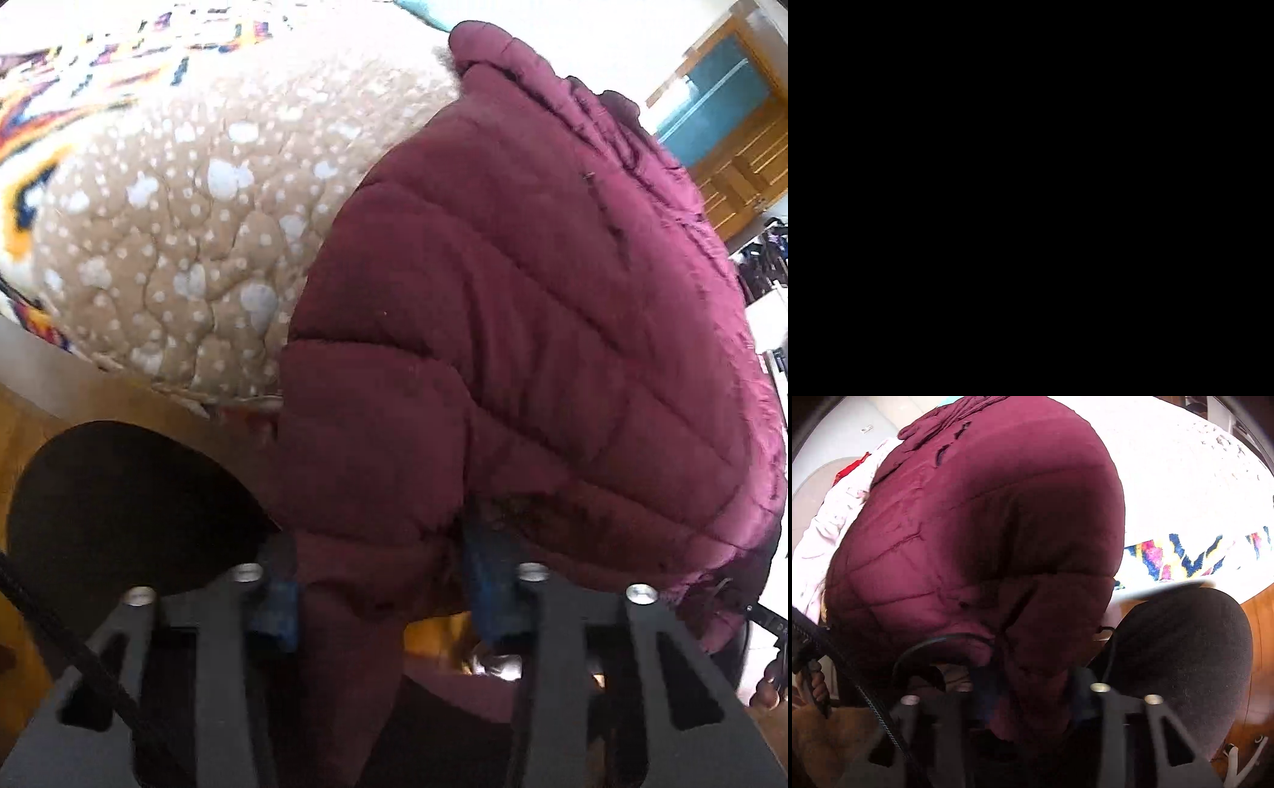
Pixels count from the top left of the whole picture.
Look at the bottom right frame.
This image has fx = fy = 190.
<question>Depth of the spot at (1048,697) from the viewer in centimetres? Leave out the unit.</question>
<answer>8.7</answer>
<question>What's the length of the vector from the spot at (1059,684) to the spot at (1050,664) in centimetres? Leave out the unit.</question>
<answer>1.2</answer>
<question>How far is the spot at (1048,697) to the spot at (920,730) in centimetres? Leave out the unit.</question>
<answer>6.4</answer>
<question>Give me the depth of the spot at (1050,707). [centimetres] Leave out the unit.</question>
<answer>8.7</answer>
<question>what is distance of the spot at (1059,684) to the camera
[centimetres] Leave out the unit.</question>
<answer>8.7</answer>
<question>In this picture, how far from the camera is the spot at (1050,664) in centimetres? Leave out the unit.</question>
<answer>8.6</answer>
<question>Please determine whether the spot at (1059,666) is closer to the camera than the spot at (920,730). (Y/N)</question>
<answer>N</answer>
